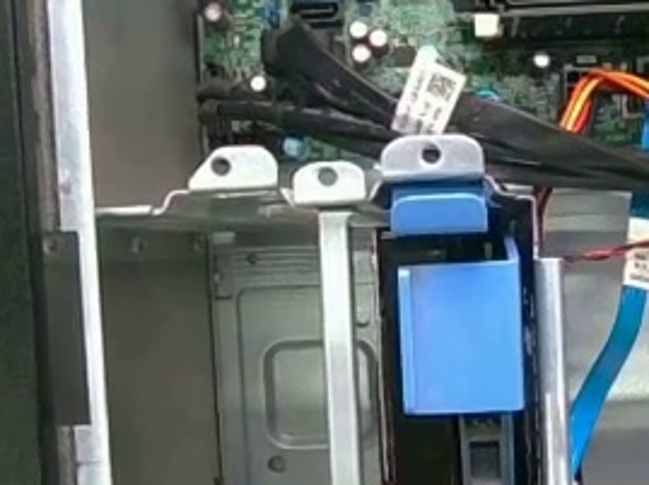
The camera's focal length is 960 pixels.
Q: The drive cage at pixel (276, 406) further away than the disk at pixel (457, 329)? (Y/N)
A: Y
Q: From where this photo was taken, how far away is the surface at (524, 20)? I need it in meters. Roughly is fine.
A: 0.28 meters
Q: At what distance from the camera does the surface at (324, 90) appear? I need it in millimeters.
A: 255 millimeters
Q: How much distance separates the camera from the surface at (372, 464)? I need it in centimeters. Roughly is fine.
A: 17 centimeters
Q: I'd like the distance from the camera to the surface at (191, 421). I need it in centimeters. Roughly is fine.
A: 29 centimeters
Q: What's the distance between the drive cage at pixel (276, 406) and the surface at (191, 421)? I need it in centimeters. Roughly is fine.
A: 4 centimeters
